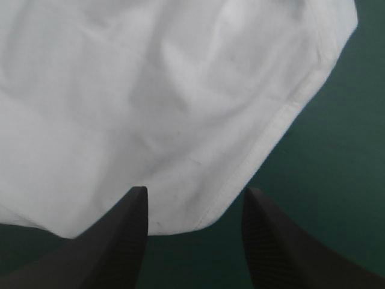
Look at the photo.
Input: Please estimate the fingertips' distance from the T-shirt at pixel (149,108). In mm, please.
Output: 74
